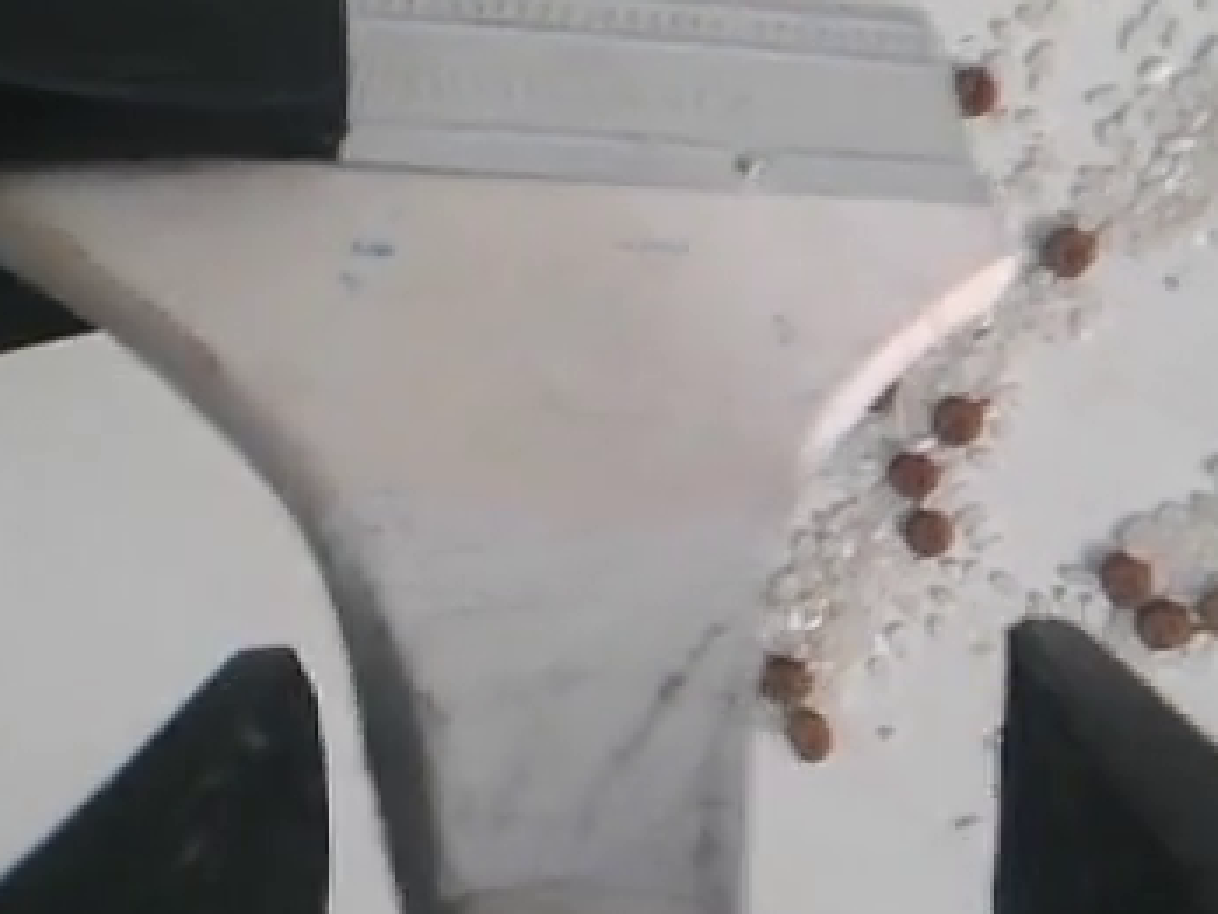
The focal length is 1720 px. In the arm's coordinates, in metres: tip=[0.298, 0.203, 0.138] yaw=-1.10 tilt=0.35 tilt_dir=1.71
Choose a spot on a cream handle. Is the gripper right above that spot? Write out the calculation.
Cream handle: at (565, 421)
Going straight down, the gripper lands at: (649, 768)
Error right in the picture ~ -0.011 m
Error up in the picture ~ 0.021 m
Picture right, in the arm's axes = (cos(yaw), sin(yaw)) = (cos(-1.10), sin(-1.10)) = (0.454, -0.891)
Picture up, in the arm's axes = (-sin(yaw), cos(yaw)) = (0.891, 0.454)
Move = error right * picture right + error up * picture up = -0.011 * (0.454, -0.891) + 0.021 * (0.891, 0.454) = (0.014, 0.019) m
New position = tip + move = (0.298, 0.203) + (0.014, 0.019) = (0.312, 0.222) m
Distance to move = sqrt(0.014**2 + 0.019**2) = 0.024 m
Lined up (within 0.02 m)? 0.024 >= 0.02, so no
